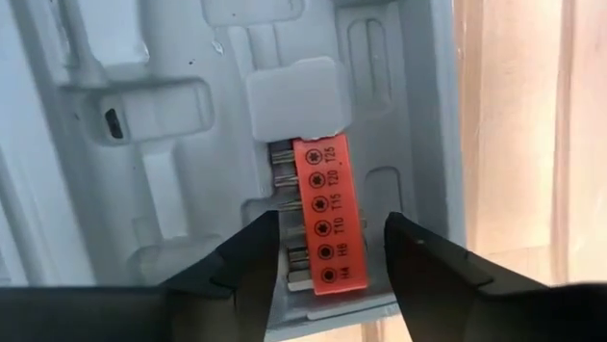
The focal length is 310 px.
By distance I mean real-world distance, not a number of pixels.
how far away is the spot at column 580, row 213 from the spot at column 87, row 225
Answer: About 0.193 m, straight-line.
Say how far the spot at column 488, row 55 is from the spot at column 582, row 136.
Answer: Roughly 0.057 m in a straight line.
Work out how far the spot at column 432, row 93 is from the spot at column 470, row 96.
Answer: Around 0.035 m, point to point.
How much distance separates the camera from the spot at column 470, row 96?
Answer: Roughly 0.122 m from the viewpoint.
